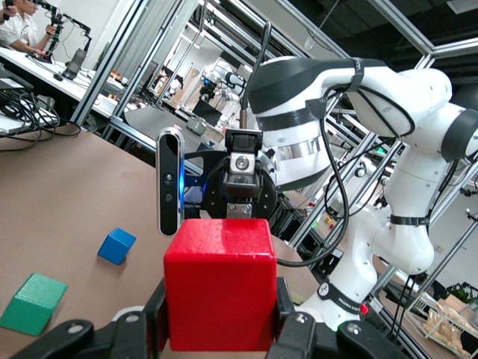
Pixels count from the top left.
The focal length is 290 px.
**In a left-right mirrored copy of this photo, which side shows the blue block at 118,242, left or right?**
right

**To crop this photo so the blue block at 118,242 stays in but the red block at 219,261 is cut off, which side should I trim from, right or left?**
right

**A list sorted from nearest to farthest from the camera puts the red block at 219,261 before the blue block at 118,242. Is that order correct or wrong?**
correct

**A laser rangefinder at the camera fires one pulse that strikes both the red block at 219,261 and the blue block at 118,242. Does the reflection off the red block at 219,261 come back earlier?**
yes

